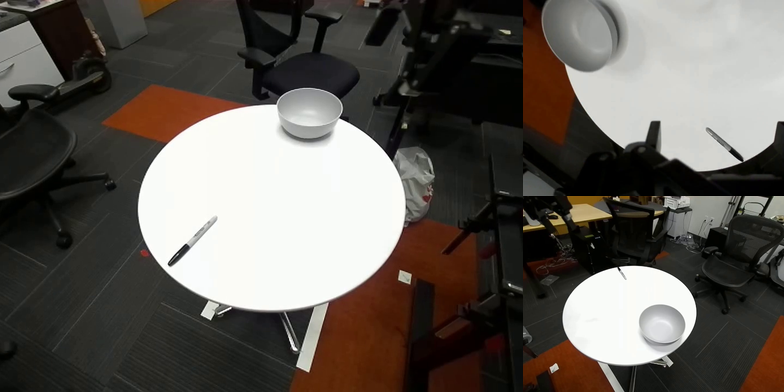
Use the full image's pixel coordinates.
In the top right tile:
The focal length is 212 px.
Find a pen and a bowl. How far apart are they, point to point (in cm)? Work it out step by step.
Pen: pixel (724, 144), depth ≈ 56.8 cm
Bowl: pixel (580, 34), depth ≈ 52.2 cm
Difference across the image ≈ 45.7 cm
Depth difference = 56.8 - 52.2 = 4.6 cm
Straight-line distance = sqrt(difference across the image^2 + depth difference^2) = sqrt(45.7^2 + 4.6^2) = 45.9 cm
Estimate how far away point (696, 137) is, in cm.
58.8
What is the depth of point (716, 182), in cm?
8.8
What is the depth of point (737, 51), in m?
0.45
